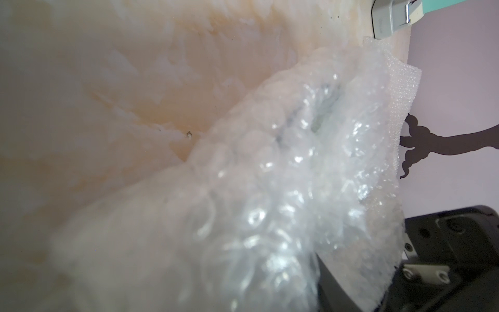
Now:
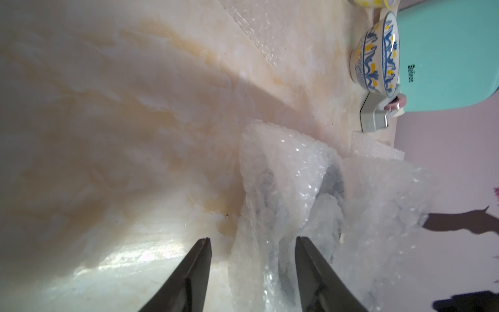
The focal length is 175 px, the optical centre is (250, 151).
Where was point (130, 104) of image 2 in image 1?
out of view
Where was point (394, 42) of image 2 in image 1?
out of view
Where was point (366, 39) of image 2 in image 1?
out of view
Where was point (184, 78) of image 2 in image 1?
out of view
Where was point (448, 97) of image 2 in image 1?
out of view
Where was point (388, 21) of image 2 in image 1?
out of view
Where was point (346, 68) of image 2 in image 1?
out of view
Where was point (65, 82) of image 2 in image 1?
out of view
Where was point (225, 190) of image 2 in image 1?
[176, 90]
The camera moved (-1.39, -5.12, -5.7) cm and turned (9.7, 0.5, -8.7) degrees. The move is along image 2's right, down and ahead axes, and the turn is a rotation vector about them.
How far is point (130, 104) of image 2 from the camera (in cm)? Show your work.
Match in image 1: out of view, so can't triangulate
Depth: about 10.2 cm
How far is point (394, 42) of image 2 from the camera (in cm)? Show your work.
Match in image 1: out of view, so can't triangulate
Depth: about 30.3 cm
